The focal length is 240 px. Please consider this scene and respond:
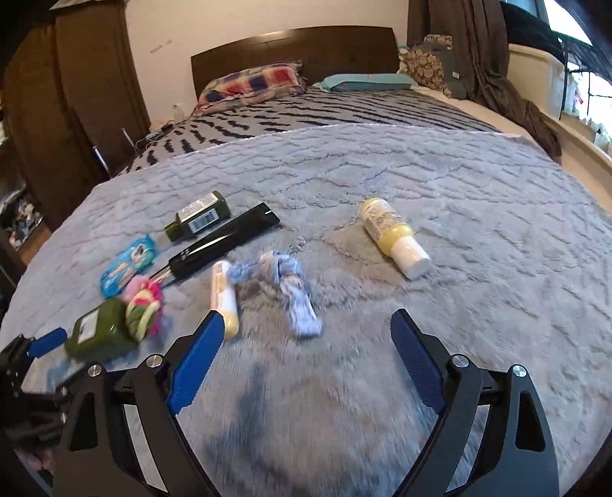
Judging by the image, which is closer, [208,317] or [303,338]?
[208,317]

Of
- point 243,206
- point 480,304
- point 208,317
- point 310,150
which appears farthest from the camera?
point 310,150

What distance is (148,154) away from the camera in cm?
75.1

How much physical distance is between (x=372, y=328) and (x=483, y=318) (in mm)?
83

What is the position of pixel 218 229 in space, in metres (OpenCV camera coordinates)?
(-0.086, -0.022, 0.224)

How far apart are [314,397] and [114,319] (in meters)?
0.166

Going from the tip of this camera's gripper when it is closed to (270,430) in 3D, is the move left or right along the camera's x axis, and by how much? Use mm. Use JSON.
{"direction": "left", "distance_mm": 20}

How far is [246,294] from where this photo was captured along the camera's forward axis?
0.594ft

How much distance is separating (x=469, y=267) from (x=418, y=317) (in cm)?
7.1

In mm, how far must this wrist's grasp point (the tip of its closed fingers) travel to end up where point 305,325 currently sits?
19

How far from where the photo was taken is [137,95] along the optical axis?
1.242 metres

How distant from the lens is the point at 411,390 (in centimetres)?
10.6

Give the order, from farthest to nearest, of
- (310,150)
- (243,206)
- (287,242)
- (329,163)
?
(310,150)
(329,163)
(243,206)
(287,242)

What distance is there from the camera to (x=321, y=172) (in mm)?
309

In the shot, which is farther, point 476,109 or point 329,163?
point 476,109

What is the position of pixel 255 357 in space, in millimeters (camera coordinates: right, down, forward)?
(-32, 69, 141)

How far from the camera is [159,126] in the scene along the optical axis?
146.5cm

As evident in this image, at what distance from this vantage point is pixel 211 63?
1170 mm

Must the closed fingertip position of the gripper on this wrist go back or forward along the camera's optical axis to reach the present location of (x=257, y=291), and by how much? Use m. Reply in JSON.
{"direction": "forward", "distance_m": 0.052}

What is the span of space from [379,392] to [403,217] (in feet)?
0.545

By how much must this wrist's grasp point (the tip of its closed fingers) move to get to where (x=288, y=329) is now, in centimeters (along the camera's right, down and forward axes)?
(-1.2, 1.6, 2.4)

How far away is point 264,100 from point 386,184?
113.0 cm

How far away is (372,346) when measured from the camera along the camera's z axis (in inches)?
5.19

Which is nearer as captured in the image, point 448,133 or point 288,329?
point 288,329

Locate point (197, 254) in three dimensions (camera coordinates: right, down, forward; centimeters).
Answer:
(-10.2, 0.2, 20.9)

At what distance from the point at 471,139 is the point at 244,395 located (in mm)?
616

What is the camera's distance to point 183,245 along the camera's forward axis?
246 millimetres
